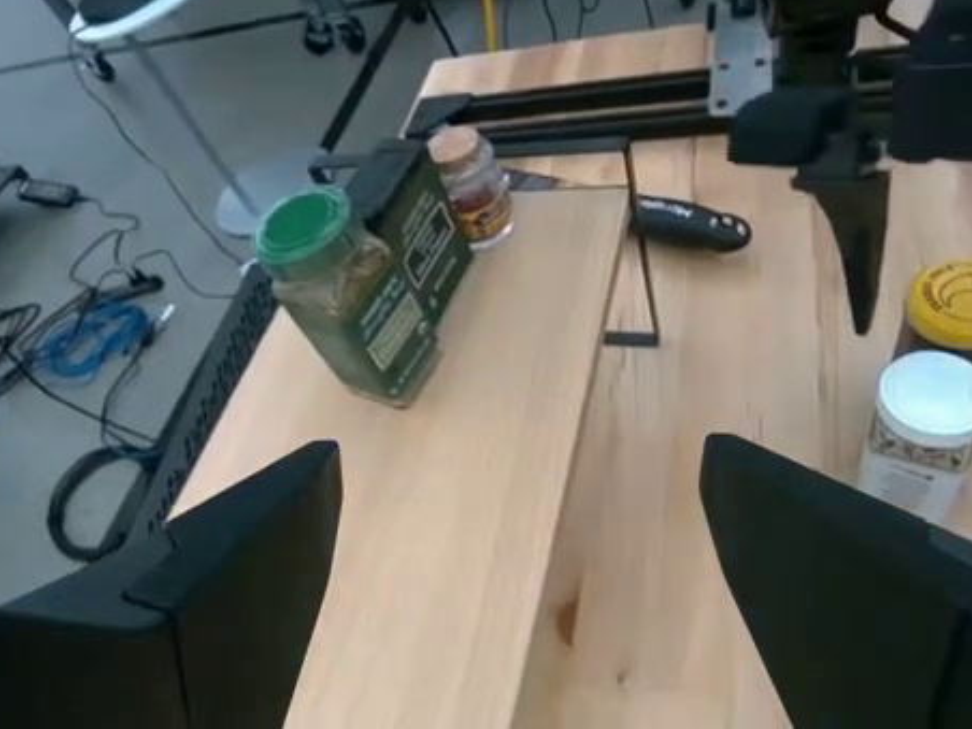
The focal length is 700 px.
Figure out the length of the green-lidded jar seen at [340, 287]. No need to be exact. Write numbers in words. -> Four inches.
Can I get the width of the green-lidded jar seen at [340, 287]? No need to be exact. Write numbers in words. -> Two inches.
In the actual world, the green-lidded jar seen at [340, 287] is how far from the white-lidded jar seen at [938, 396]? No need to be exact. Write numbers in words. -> Eleven inches.
